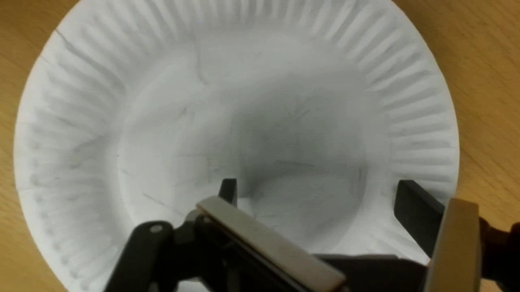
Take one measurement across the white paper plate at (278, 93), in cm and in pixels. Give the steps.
Physical size: about 22.8 cm
Edge pixels: (14, 152), (454, 112)
Size in the image = sqrt((454 - 14)^2 + (152 - 112)^2) = 442 px
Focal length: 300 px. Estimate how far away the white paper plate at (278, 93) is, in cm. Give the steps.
Distance from the camera = focal length * physical size / size in the image = 300 * 22.8 / 442 = 15.5 cm
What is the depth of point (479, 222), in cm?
11.3
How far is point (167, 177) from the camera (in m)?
0.173
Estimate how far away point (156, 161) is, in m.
0.171
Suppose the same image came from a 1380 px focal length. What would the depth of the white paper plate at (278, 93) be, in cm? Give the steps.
Distance from the camera = focal length * physical size / size in the image = 1380 * 22.8 / 442 = 71.2 cm
